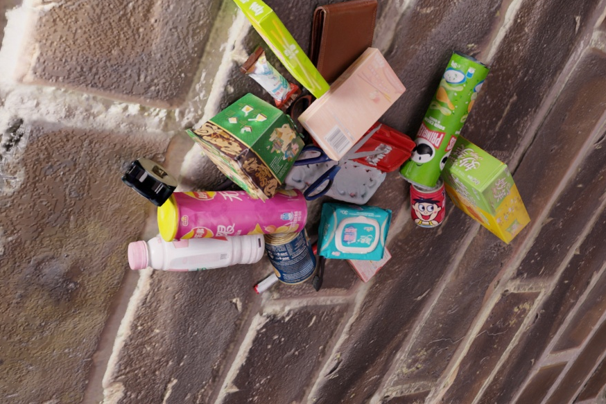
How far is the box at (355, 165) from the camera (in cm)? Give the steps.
Edges: (285, 182), (413, 142)
True size across the view ≈ 22.0 cm
Size in the image = √((413 - 285)² + (182 - 142)²) = 134 px
Focal length ≈ 640 px
Distance from the camera = focal length · true size / size in the image = 640 · 22.0 / 134 = 105.1 cm
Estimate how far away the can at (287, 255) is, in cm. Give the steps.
Edges: (281, 233), (300, 282)
True size across the view ≈ 8.9 cm
Size in the image = √((300 - 281)² + (282 - 233)²) = 53 px
Distance from the camera = focal length · true size / size in the image = 640 · 8.9 / 53 = 107.5 cm
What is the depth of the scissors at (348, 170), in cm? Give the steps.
Edges: (285, 181), (391, 149)
True size across the view ≈ 17.2 cm
Size in the image = √((391 - 285)² + (181 - 149)²) = 111 px
Distance from the camera = focal length · true size / size in the image = 640 · 17.2 / 111 = 99.2 cm
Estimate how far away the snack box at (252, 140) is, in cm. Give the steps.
Edges: (205, 122), (275, 192)
True size across the view ≈ 14.0 cm
Size in the image = √((275 - 205)² + (192 - 122)²) = 99 px
Distance from the camera = focal length · true size / size in the image = 640 · 14.0 / 99 = 90.5 cm
